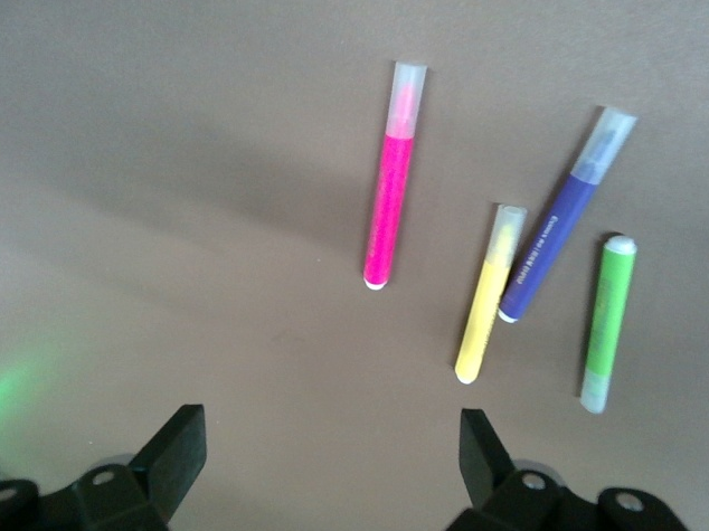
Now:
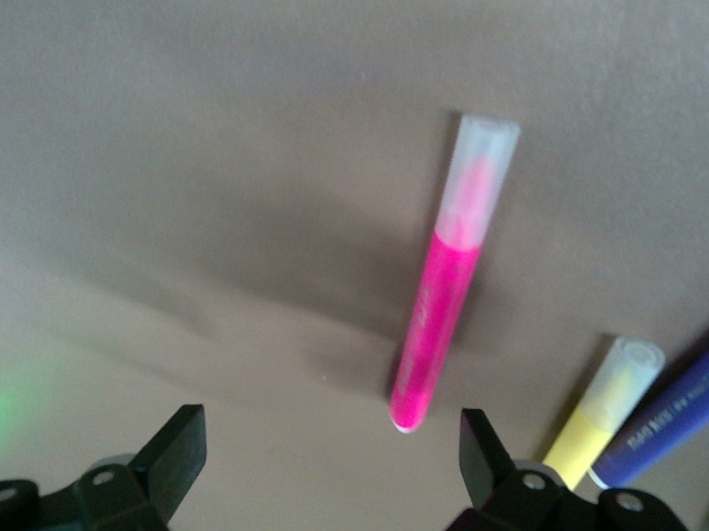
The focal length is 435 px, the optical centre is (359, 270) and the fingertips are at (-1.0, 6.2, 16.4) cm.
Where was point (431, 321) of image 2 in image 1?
[388, 193]
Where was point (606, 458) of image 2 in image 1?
[507, 297]
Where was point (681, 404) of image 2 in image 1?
[540, 243]
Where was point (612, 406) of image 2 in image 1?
[505, 252]
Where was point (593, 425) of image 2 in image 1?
[494, 268]
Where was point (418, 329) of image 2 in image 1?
[380, 200]
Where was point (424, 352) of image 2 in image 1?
[384, 218]
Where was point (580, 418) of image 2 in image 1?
[488, 267]
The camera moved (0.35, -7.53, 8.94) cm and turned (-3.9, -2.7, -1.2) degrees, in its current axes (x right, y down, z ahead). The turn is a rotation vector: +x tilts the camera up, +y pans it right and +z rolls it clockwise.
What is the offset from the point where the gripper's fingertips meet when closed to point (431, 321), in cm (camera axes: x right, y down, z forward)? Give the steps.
Match in image 1: (388, 193)
Lens distortion: small
Without the rotation = (388, 193) rotated by (3.9, 2.7, 1.2) degrees = (411, 162)
Parallax in y = 162 - 321 = -159 px
Pixels from centre = 162 - 270 = -108 px
Depth = (focal length × move down - pixels from centre × move ahead) / parallax = (435 × (-7.53) - (-108) × 8.94) / (-159) = (-3275.55 - (-965.52)) / (-159) = -2310.03 / (-159) = 14.5 cm
Right of the camera = (x - centre x) × depth / focal length = (431 - 359) × 14.5 / 435 = 2.4 cm
Down from the camera = (y - centre y) × depth / focal length = (321 - 270) × 14.5 / 435 = 1.7 cm
From the fingertips = (right, down, depth) - fingertips = (2.4, 1.7, 14.5) - (-1.0, 6.2, 16.4) = (3.4, -4.5, -1.9) cm
Between the fingers? no
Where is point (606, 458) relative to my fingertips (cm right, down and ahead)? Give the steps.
Match in image 1: (507, 297)
Lens distortion: small
Without the rotation = (507, 297) rotated by (3.9, 2.7, 1.2) degrees = (530, 271)
Parallax in y = 271 - 458 = -187 px
Pixels from centre = 271 - 270 = 1 px
Depth = (focal length × move down - pixels from centre × move ahead) / parallax = (435 × (-7.53) - 1 × 8.94) / (-187) = (-3275.55 - 8.94) / (-187) = -3284.49 / (-187) = 17.6 cm
Right of the camera = (x - centre x) × depth / focal length = (606 - 359) × 17.6 / 435 = 10.0 cm
Down from the camera = (y - centre y) × depth / focal length = (458 - 270) × 17.6 / 435 = 7.6 cm
From the fingertips = (right, down, depth) - fingertips = (10.0, 7.6, 17.6) - (-1.0, 6.2, 16.4) = (11.0, 1.4, 1.2) cm
Between the fingers? no
